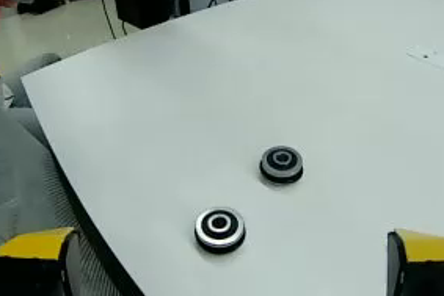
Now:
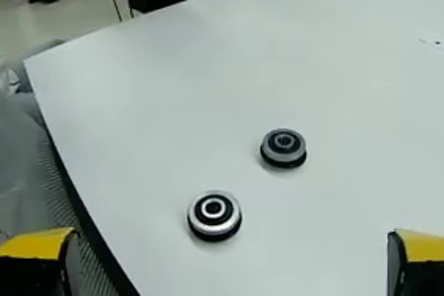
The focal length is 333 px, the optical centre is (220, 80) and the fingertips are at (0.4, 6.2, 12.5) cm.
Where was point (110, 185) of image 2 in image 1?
[117, 202]
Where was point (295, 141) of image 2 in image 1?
[292, 158]
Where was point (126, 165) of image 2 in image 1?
[130, 182]
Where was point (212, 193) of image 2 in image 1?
[217, 209]
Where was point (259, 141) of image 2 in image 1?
[258, 158]
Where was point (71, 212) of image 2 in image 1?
[75, 224]
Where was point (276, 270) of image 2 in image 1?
[280, 280]
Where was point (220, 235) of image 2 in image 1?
[225, 247]
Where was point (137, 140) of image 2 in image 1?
[139, 157]
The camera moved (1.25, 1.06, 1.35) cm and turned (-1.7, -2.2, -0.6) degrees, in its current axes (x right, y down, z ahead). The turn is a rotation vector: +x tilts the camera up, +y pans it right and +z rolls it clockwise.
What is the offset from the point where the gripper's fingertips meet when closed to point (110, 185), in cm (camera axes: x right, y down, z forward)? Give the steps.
Match in image 1: (117, 202)
Lens distortion: too large to triangulate
Depth ≈ 29.6 cm
Right of the camera ≈ -10.5 cm
Down from the camera ≈ 10.1 cm
From the fingertips = (right, down, depth) - fingertips = (-10.5, 10.1, 29.6) - (0.4, 6.2, 12.5) = (-10.9, 3.9, 17.1) cm
Between the fingers? no
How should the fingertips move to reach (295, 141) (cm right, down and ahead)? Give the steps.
Match in image 1: (292, 158)
Lens distortion: small
Corrected for the turn = (292, 158) rotated by (1.7, 2.2, 0.6) degrees = (304, 149)
Disparity in x = 304 - 295 = 9 px, too small to triangulate
Depth ≈ 31.0 cm
Right of the camera ≈ 7.2 cm
Down from the camera ≈ 5.9 cm
From the fingertips = (right, down, depth) - fingertips = (7.2, 5.9, 31.0) - (0.4, 6.2, 12.5) = (6.8, -0.3, 18.5) cm
Between the fingers? no
